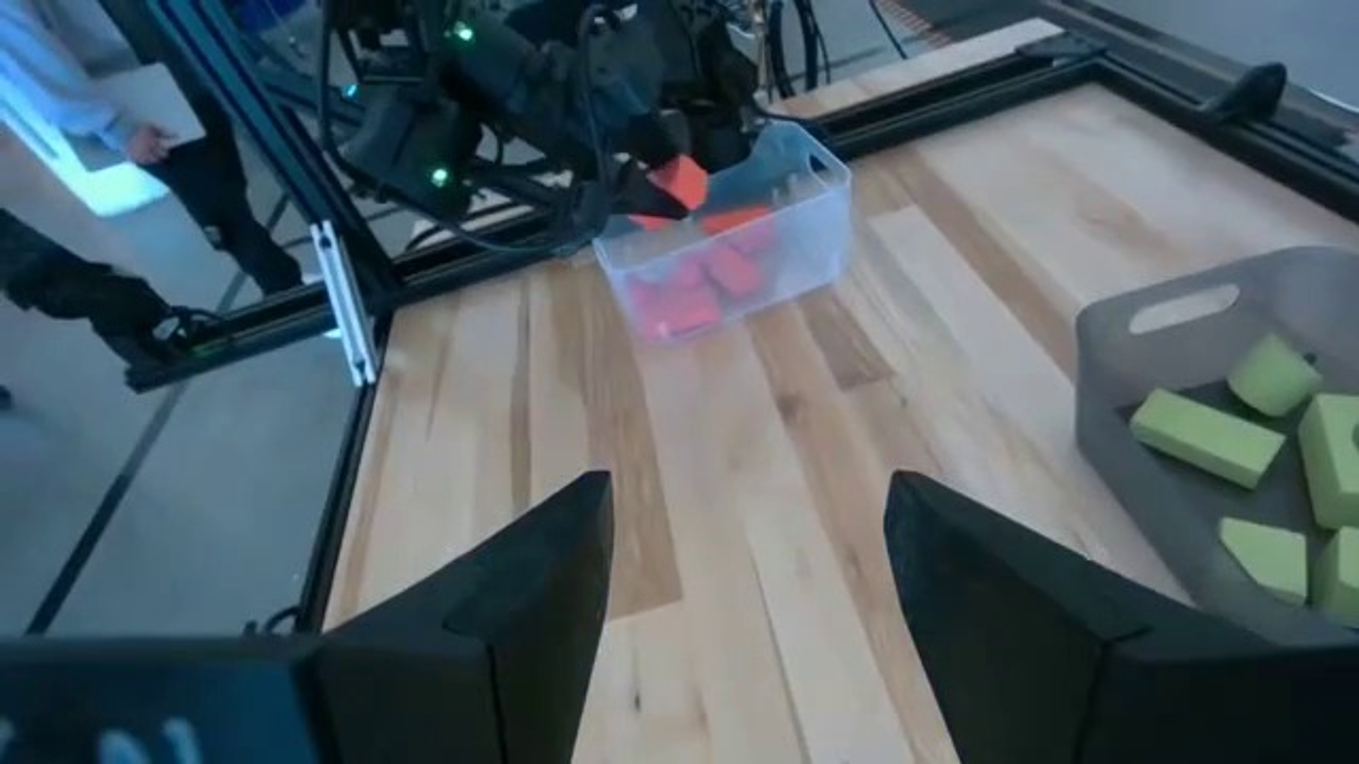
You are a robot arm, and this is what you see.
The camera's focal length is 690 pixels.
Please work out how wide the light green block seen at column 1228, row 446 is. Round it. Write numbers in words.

Three centimetres

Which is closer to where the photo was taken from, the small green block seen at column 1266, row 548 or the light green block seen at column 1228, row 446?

The small green block

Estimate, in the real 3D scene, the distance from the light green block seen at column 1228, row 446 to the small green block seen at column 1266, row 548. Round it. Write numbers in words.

Seven centimetres

